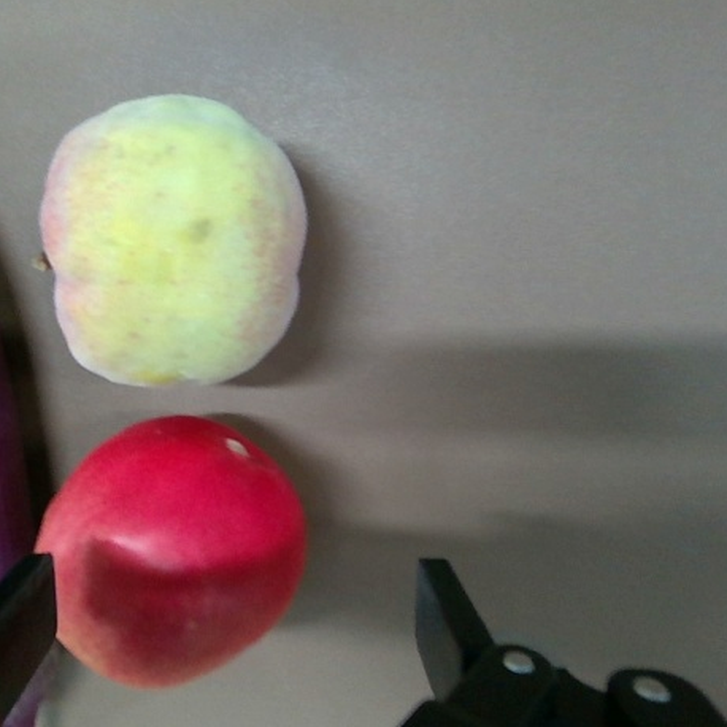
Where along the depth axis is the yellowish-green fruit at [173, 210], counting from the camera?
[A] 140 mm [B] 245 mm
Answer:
A
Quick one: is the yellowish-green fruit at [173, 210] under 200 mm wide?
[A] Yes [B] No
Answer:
A
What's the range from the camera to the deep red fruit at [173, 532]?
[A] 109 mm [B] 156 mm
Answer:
B
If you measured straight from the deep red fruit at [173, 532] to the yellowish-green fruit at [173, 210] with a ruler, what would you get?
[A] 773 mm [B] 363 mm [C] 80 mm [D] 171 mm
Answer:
C
